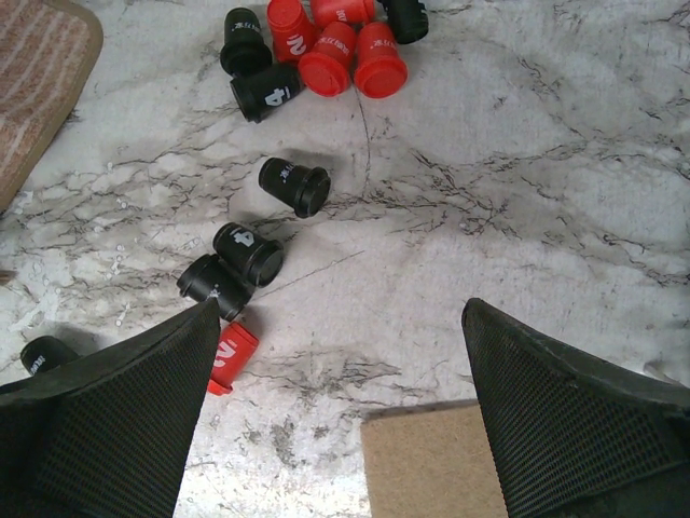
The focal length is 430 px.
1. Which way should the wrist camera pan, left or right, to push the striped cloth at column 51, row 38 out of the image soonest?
Right.
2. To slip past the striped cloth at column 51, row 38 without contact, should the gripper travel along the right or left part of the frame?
Right.
